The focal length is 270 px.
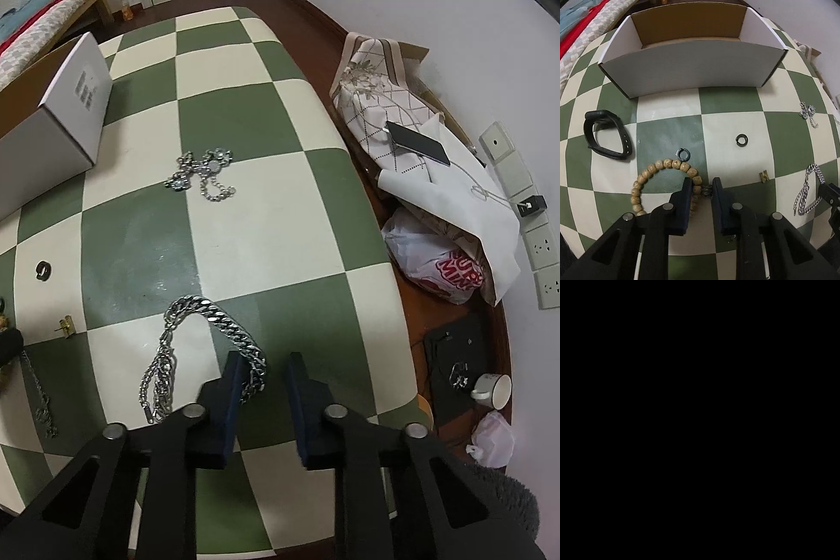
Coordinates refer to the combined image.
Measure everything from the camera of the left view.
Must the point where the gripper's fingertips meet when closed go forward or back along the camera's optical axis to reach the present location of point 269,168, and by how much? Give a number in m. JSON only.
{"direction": "forward", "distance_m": 0.022}

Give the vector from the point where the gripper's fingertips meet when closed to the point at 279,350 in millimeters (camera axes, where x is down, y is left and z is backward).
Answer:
(-8, -6, -1)

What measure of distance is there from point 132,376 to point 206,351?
0.149ft

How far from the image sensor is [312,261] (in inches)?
5.46

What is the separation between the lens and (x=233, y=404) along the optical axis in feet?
0.28

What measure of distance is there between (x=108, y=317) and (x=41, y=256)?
0.08m

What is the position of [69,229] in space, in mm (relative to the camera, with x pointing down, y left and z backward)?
(-36, 139, -134)

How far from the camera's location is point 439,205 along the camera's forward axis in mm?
387

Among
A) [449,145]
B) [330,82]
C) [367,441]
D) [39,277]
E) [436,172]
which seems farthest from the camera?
[330,82]

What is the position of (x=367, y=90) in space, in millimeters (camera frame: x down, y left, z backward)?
(-437, -205, -473)

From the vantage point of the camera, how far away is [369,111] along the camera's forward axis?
1.508ft

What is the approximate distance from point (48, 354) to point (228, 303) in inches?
4.98

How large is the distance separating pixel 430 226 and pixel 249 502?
530mm

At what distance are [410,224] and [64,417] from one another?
62.5 centimetres

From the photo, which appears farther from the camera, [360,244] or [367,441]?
[360,244]

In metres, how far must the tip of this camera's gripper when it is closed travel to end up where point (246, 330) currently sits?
0.02

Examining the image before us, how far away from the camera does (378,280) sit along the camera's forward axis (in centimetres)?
13.9

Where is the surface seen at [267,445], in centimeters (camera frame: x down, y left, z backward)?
(8.5, 0.5, -11.8)

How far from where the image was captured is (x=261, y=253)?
0.452 feet

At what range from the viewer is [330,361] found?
0.423 feet

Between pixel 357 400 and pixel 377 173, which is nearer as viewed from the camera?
pixel 357 400

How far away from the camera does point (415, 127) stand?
1.573 ft

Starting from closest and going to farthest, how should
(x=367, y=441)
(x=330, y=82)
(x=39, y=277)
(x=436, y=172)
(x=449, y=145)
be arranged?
(x=367, y=441) → (x=39, y=277) → (x=436, y=172) → (x=449, y=145) → (x=330, y=82)

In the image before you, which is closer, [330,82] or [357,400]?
[357,400]

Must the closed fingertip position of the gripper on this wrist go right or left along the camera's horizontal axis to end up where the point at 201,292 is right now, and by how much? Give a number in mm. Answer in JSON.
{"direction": "left", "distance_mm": 33}

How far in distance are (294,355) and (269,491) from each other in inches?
3.23

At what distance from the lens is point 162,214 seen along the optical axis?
139 mm
